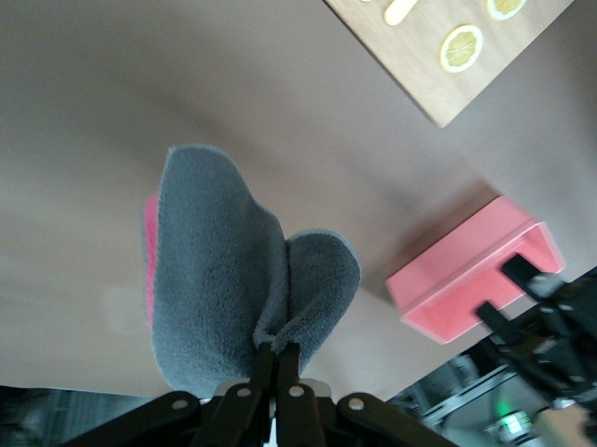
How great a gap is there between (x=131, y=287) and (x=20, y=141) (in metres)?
0.292

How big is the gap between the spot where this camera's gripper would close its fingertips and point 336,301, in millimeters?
39

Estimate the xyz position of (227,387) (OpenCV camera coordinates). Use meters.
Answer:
(-0.026, 0.056, 0.126)

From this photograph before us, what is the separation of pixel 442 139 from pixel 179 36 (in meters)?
0.429

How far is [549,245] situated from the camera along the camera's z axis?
0.780 m

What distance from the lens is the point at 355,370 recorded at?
1.118 meters

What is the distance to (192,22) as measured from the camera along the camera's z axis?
391mm

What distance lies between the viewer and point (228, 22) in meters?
0.400

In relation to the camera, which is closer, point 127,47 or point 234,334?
point 234,334

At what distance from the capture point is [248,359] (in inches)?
6.46

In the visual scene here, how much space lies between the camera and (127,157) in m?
0.471

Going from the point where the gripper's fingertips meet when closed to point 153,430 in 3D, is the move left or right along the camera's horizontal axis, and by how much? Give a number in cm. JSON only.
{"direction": "left", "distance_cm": 3.0}

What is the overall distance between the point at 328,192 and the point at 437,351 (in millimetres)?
863

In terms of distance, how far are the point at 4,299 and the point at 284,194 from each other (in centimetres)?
47.3

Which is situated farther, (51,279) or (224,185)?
(51,279)

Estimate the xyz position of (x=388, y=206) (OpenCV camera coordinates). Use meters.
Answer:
(0.162, -0.040, 0.674)

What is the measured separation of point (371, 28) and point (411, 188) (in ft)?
0.986

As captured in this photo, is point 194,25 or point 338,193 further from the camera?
point 338,193

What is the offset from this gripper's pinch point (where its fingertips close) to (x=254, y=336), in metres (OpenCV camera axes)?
(-0.011, -0.012, 0.001)

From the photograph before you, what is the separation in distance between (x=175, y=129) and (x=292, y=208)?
226 mm

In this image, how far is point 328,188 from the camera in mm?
604

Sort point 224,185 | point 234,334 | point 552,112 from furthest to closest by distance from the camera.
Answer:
point 552,112 > point 224,185 > point 234,334

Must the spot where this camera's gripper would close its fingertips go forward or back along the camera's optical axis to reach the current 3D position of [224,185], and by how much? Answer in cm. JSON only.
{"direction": "forward", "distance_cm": 2.2}

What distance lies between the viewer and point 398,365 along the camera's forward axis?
118.4 centimetres

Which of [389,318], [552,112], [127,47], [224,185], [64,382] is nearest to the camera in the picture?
[224,185]

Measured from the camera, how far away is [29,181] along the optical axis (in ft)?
1.489

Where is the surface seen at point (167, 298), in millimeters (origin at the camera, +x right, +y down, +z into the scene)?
(-60, 32, 161)
